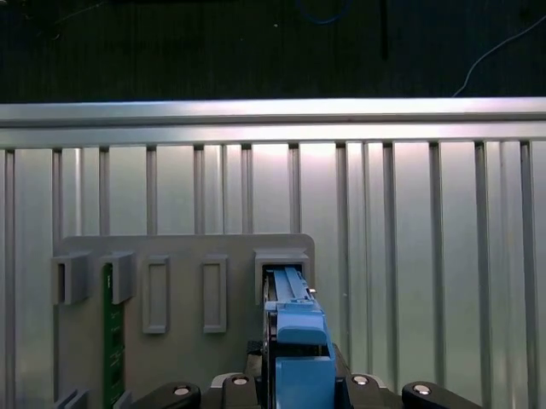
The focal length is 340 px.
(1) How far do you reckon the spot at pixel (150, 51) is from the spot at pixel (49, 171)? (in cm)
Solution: 99 cm.
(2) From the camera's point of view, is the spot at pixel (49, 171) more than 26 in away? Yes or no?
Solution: No.
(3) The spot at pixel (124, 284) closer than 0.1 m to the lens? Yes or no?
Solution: No.
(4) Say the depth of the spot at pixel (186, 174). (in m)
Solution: 0.28 m.
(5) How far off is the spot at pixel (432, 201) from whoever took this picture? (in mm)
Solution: 284 mm.
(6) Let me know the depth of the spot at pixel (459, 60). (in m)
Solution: 1.11 m.
